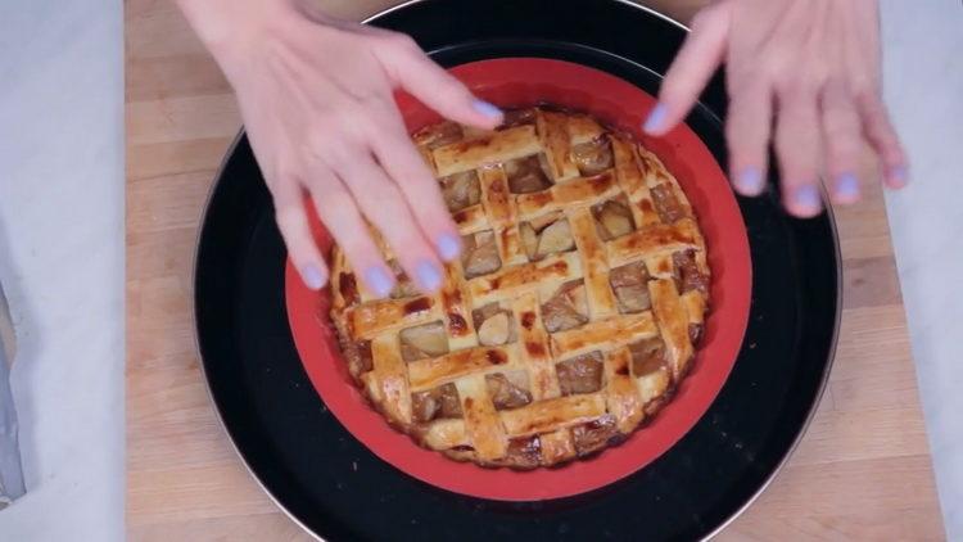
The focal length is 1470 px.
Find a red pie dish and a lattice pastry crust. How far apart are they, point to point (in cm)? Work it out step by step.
Red pie dish: pixel (709, 351), depth ≈ 76.2 cm
Lattice pastry crust: pixel (537, 296), depth ≈ 76.9 cm
Difference across the image ≈ 9.3 cm
Depth difference = 76.9 - 76.2 = 0.7 cm
Straight-line distance = sqrt(difference across the image^2 + depth difference^2) = sqrt(9.3^2 + 0.7^2) = 9.3 cm
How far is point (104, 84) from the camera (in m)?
0.905
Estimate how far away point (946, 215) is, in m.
0.861
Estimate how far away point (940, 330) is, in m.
0.846
